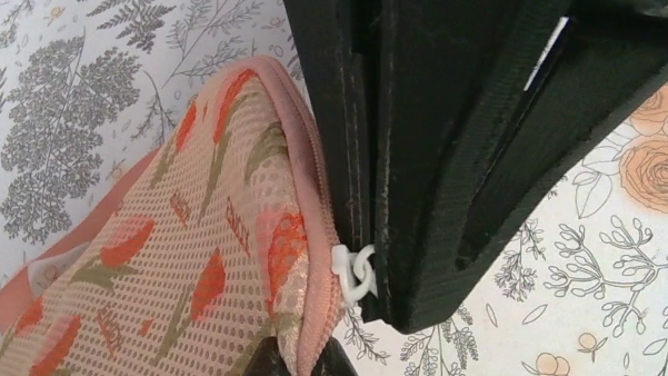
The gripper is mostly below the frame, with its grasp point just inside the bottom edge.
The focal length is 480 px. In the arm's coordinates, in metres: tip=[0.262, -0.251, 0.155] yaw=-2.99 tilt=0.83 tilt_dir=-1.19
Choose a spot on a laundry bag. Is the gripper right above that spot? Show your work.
Laundry bag: at (150, 280)
Where the gripper would land: (376, 370)
Offset right in the picture ≈ -0.061 m
Offset up in the picture ≈ 0.027 m
Picture right, in the arm's axes = (cos(yaw), sin(yaw)) = (cos(-2.99), sin(-2.99)) = (-0.989, -0.151)
Picture up, in the arm's axes = (-sin(yaw), cos(yaw)) = (0.151, -0.989)
Move = offset right × picture right + offset up × picture up = -0.061 × (-0.989, -0.151) + 0.027 × (0.151, -0.989) = (0.064, -0.017) m
New position = tip + move = (0.262, -0.251) + (0.064, -0.017) = (0.326, -0.268) m
Distance to move = √(0.064² + (-0.017)²) = 0.066 m
Lined up (within 0.02 m)? 0.066 ≥ 0.02, so no
